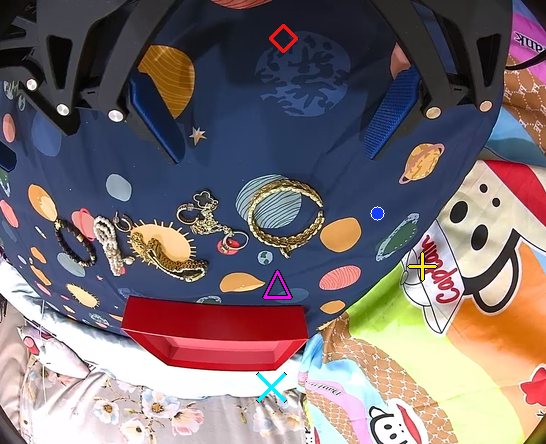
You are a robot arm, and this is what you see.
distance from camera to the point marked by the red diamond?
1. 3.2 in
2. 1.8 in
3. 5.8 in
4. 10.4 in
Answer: 1.
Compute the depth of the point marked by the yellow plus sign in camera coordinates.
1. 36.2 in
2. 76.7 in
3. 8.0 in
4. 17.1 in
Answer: 3.
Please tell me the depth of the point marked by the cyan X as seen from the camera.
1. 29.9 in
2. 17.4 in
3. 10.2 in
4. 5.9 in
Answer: 1.
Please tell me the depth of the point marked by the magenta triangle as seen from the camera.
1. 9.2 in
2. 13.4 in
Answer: 1.
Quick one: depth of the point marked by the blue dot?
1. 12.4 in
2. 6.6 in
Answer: 2.
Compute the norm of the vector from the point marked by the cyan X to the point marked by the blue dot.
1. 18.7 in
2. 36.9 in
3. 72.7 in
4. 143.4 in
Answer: 2.
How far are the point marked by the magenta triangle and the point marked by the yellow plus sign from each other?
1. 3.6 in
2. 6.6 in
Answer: 2.
